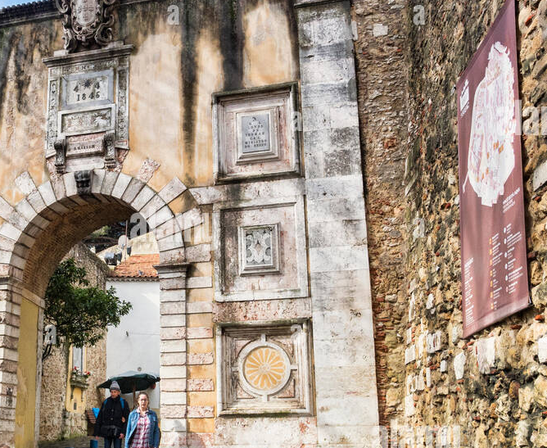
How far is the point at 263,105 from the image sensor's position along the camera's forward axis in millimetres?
11442

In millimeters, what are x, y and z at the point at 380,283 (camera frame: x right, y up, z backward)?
(1511, -872, -10462)

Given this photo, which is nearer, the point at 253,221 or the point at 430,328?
the point at 430,328

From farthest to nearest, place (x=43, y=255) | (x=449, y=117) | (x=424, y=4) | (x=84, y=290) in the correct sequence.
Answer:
(x=84, y=290) → (x=43, y=255) → (x=424, y=4) → (x=449, y=117)

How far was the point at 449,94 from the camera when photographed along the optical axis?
327 inches

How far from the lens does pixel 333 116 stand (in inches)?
439

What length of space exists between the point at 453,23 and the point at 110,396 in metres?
8.36

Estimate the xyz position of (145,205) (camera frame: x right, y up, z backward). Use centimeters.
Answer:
(-206, 31, -1123)

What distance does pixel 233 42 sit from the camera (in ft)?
38.3

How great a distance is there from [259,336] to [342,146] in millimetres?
3124

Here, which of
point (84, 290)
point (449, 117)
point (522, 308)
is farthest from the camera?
point (84, 290)

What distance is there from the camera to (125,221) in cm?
1349

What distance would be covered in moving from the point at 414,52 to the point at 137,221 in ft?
17.1

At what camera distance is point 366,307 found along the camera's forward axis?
10.3 metres

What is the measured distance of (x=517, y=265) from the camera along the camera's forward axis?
18.7 feet

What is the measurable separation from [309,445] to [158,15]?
7.38m

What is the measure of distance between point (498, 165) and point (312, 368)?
16.1 feet

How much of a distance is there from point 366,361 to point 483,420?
362 centimetres

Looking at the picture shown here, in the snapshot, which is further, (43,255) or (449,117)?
(43,255)

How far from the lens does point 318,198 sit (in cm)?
1084

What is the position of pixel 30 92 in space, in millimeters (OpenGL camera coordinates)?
(-4234, 2298, -12032)

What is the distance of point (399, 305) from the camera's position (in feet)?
34.0

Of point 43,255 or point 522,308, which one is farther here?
point 43,255
